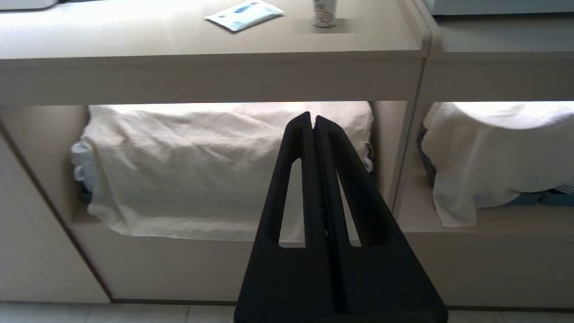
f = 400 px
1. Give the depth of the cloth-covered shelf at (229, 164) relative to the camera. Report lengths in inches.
It's about 37.9 inches away.
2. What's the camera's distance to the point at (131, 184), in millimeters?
1002 millimeters from the camera.
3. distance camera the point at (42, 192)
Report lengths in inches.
35.6 inches, roughly.
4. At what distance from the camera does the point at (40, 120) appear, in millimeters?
It's roughly 882 millimeters from the lens.
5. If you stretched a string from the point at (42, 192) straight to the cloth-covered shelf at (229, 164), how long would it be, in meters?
Approximately 0.438 meters.
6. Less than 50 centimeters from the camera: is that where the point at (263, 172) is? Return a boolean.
False
